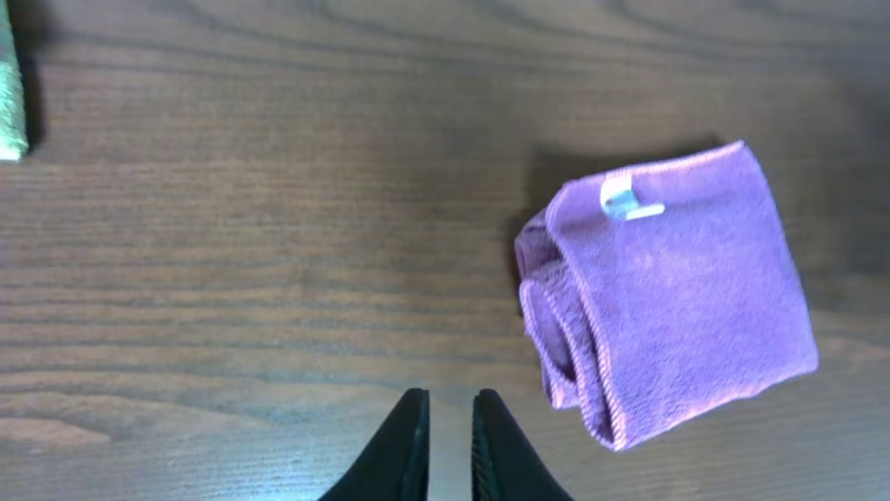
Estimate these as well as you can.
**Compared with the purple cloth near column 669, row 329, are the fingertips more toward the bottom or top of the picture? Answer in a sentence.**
The fingertips are closer to the bottom edge than the purple cloth near column 669, row 329.

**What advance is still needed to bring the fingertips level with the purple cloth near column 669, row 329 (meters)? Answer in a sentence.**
Measured along the approach axis, the fingertips are short of the purple cloth near column 669, row 329 by 0.10 m.

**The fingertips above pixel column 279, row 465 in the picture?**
Yes.

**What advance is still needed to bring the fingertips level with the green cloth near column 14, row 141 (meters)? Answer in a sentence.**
Measured along the approach axis, the fingertips are short of the green cloth near column 14, row 141 by 0.15 m.

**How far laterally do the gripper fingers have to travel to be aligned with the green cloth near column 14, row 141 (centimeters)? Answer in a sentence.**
To line the gripper up with the green cloth near column 14, row 141, it needs to move 22 cm left.

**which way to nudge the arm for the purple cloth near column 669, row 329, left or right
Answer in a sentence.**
From the hand's current position, the purple cloth near column 669, row 329 is to the right.

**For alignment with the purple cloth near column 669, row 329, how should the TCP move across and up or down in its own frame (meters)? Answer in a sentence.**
The alignment correction needed for the purple cloth near column 669, row 329 in gripper coordinates is 0.11 m right and 0.05 m down.

